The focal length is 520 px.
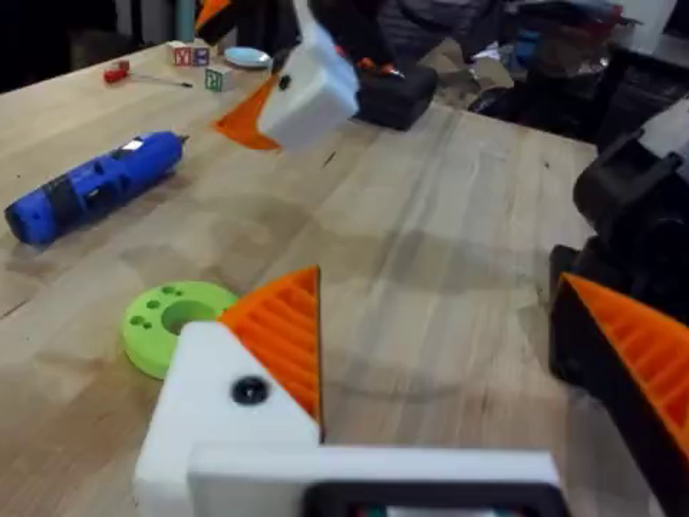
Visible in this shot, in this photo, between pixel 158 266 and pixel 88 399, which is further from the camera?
pixel 158 266

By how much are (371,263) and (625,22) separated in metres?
1.823

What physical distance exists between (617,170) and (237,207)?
34.2 centimetres

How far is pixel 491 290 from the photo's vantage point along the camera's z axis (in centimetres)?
50.0

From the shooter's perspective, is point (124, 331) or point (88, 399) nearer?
point (88, 399)

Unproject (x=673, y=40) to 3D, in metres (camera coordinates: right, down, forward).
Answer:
(1.180, -0.781, 1.957)

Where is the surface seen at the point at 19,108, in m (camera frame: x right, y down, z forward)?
(-0.408, -0.188, 0.636)

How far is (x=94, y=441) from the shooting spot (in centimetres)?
29.7

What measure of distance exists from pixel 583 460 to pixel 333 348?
7.27 inches

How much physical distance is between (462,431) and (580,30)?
1.749m

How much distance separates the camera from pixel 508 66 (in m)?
1.820

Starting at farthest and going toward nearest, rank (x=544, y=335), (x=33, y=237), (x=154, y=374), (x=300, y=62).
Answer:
(x=544, y=335) > (x=33, y=237) > (x=154, y=374) > (x=300, y=62)

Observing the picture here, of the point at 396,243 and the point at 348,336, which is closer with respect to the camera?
the point at 348,336

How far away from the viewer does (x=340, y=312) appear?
17.03 inches

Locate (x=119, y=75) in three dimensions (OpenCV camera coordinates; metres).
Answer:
(-0.336, -0.273, 0.765)

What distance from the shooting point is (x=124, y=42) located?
216.5 centimetres

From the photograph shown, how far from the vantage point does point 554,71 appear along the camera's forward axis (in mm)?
1781

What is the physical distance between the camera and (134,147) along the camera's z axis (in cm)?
50.8

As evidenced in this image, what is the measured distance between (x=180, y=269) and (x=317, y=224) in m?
0.157

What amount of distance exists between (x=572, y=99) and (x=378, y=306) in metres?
1.624

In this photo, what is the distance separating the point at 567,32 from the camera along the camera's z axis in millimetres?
1747

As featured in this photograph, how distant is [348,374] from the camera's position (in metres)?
0.379

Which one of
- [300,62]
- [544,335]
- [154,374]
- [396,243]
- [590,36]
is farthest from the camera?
[590,36]
